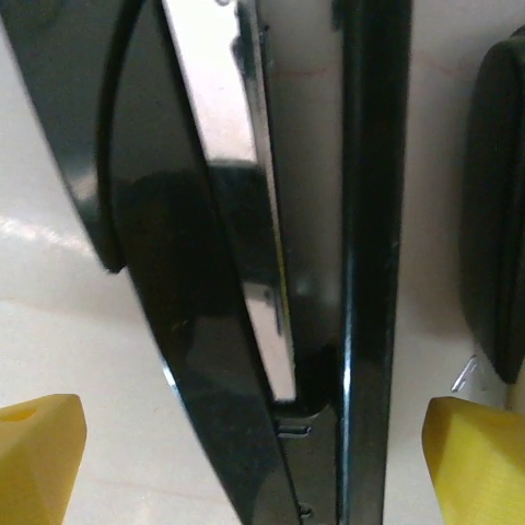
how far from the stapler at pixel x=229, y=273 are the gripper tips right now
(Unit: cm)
3.9

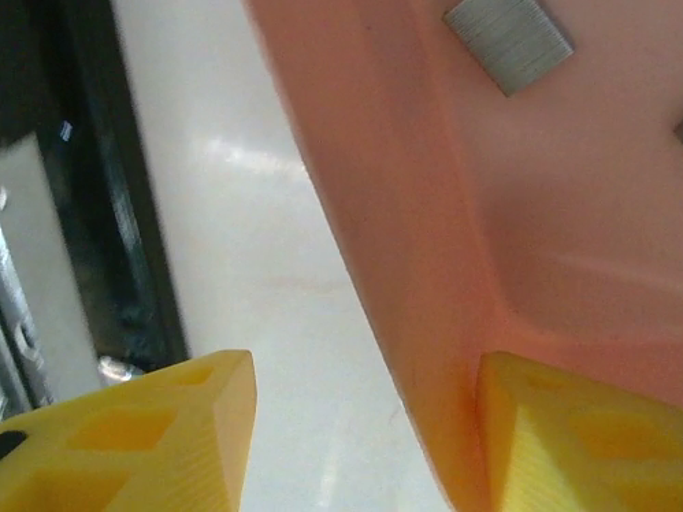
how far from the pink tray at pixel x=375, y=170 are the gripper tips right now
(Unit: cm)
4.0

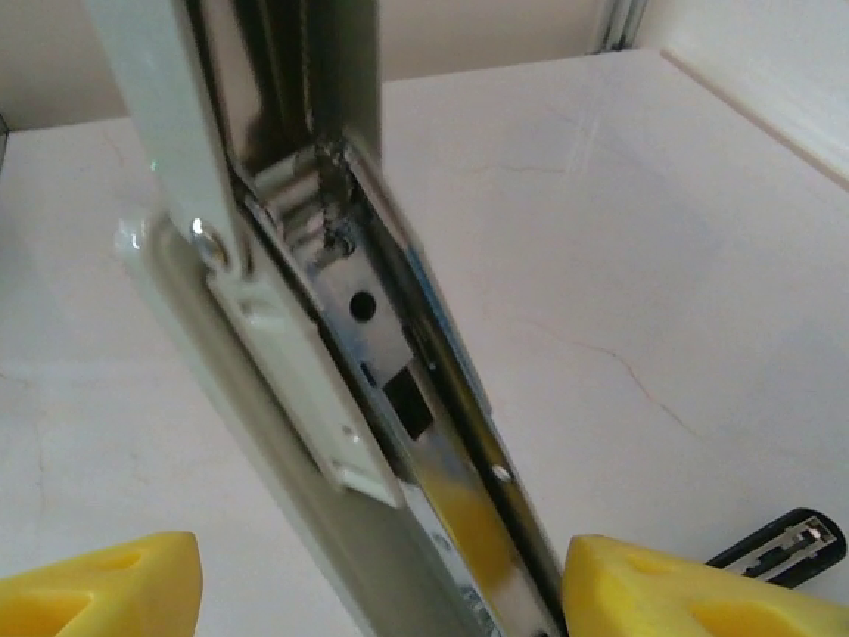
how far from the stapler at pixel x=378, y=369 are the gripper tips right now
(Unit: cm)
3.8

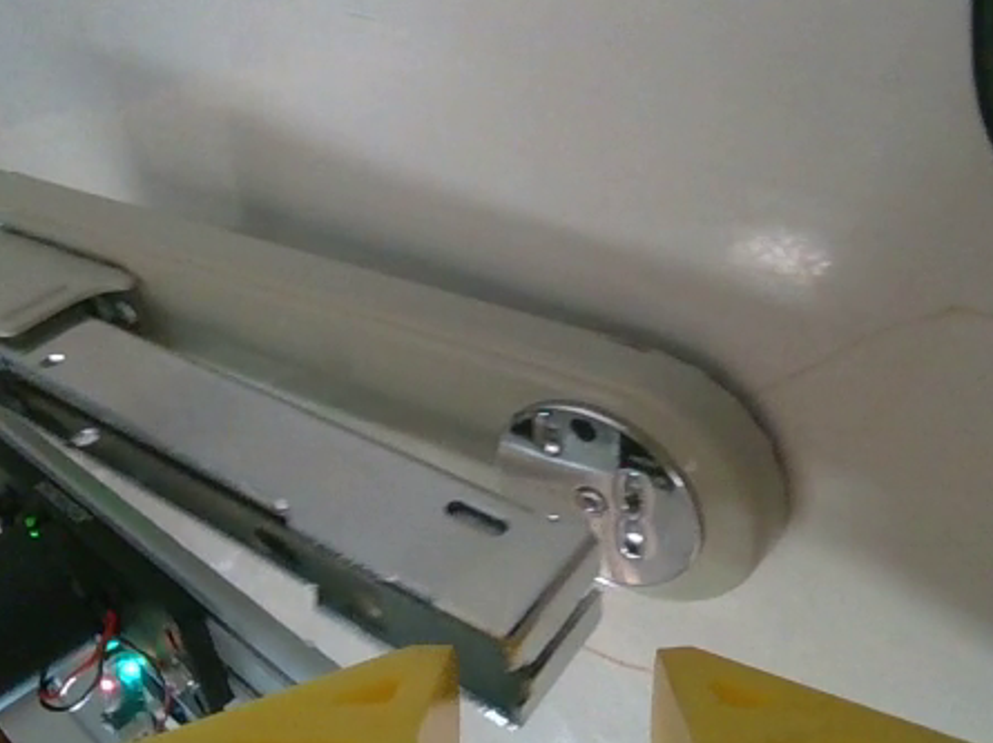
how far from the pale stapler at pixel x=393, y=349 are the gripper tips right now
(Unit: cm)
4.6

